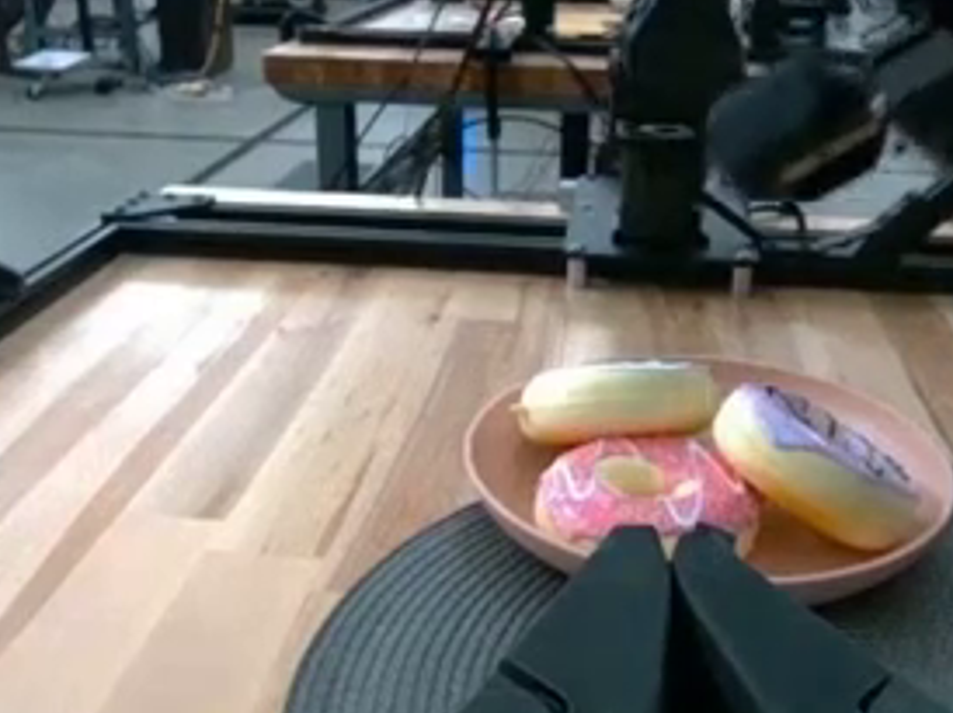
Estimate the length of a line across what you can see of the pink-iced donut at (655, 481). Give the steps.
True span ≈ 7.6 cm
Opposite edges: (541, 488), (752, 496)
Span in the image = √((752 − 541)² + (496 − 488)²) = 211 px
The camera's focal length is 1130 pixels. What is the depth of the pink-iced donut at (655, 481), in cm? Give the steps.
Depth = focal length × true span ÷ span in the image = 1130 × 7.6 ÷ 211 = 40.7 cm
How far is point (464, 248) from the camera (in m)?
0.76
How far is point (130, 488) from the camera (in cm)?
46.8
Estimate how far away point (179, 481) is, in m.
0.48
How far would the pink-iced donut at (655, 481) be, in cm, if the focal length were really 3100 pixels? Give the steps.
Depth = focal length × true span ÷ span in the image = 3100 × 7.6 ÷ 211 = 111.7 cm
